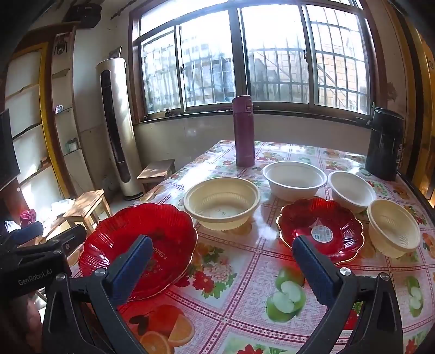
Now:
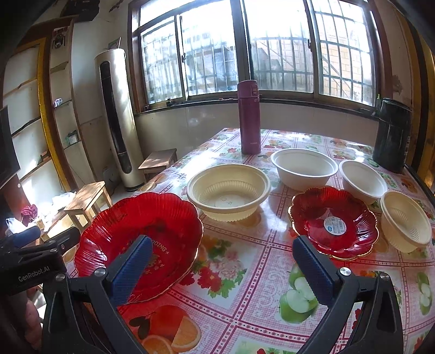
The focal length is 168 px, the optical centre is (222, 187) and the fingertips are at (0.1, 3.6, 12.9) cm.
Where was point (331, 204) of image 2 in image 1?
[319, 214]
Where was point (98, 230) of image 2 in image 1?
[101, 236]
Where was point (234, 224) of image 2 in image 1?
[226, 232]
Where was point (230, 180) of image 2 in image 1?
[224, 192]
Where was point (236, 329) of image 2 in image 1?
[226, 327]
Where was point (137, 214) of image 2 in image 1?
[138, 222]
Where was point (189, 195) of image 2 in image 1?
[186, 206]
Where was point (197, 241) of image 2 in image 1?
[192, 248]
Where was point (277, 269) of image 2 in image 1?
[265, 273]
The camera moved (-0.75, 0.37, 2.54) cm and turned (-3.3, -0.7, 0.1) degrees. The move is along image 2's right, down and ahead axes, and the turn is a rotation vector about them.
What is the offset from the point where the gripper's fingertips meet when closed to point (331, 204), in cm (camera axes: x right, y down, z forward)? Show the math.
Match in image 1: (319, 214)
Lens distortion: too large to triangulate
Depth ≈ 26.2 cm
Right of the camera ≈ 20.2 cm
Down from the camera ≈ 3.2 cm
From the fingertips = (right, down, depth) - fingertips = (20.2, 3.2, 26.2) - (0.1, 3.6, 12.9) = (20.1, -0.4, 13.3) cm
Would closing now pinch that exact spot? no
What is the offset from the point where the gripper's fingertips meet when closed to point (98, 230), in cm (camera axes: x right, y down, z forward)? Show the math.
Match in image 1: (101, 236)
Lens distortion: too large to triangulate
Depth ≈ 22.3 cm
Right of the camera ≈ -21.1 cm
Down from the camera ≈ 7.3 cm
From the fingertips = (right, down, depth) - fingertips = (-21.1, 7.3, 22.3) - (0.1, 3.6, 12.9) = (-21.2, 3.7, 9.4) cm
Would closing now pinch that exact spot? no
